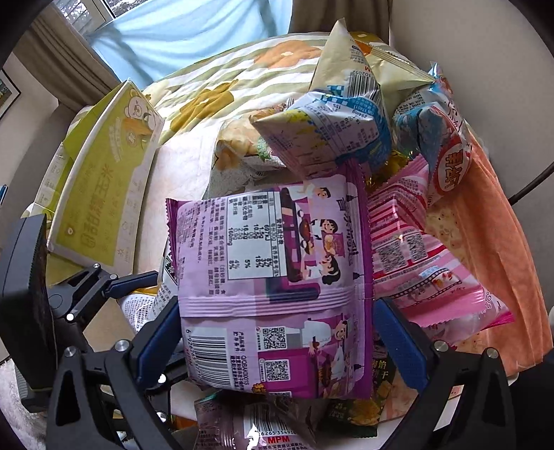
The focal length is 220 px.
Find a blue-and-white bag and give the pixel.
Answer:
(343, 131)

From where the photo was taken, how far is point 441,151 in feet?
0.37

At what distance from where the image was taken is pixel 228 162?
0.20 meters

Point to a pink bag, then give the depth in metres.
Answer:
[421,265], 0.091 metres

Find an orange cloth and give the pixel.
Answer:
[498,226]

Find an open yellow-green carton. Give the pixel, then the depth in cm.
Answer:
(102,194), 18.7 cm

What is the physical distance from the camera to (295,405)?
10.9 centimetres

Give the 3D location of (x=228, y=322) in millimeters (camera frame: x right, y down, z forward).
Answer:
(-20, 39, 80)

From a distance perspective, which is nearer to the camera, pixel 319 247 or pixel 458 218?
pixel 319 247

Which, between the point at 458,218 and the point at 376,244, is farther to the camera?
the point at 458,218

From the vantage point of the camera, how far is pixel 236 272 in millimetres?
86

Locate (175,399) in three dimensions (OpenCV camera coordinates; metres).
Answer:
(-0.110, 0.183, 0.156)

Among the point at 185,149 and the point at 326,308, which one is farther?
the point at 185,149

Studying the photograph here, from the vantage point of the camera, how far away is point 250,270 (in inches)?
3.39

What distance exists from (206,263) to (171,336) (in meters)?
0.04

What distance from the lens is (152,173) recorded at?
296 mm

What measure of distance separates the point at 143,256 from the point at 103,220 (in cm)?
7.3

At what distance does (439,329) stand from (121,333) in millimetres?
336

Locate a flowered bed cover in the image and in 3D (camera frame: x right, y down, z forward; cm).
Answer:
(226, 78), at (-20.8, -61.0, 73.2)

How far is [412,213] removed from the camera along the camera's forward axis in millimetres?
110

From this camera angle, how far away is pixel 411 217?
11.0 centimetres

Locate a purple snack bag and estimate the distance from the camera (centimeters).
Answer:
[272,265], 8.6 centimeters
